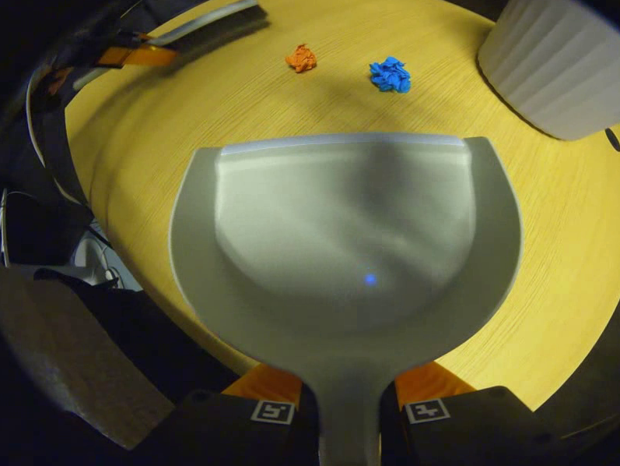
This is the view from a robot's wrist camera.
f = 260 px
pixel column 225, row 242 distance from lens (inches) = 6.7
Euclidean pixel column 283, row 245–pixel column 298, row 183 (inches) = 1.9
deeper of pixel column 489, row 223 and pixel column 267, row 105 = pixel column 267, row 105
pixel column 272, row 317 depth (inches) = 5.8
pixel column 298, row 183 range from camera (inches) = 6.6
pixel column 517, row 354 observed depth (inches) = 6.1
